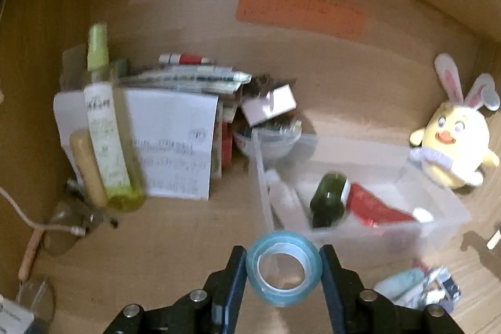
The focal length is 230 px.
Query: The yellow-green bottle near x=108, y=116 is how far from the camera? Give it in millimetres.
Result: It's roughly 166 mm from the lens.
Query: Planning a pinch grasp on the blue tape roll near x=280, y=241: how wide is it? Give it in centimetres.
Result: Roughly 3.8 cm.
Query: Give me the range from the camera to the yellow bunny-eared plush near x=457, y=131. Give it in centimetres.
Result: It's roughly 33.5 cm from the lens.
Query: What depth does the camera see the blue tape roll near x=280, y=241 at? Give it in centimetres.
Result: The blue tape roll near x=280, y=241 sits about 11.9 cm away.
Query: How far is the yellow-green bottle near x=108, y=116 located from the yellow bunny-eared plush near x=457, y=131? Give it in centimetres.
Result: Looks like 52.9 cm.
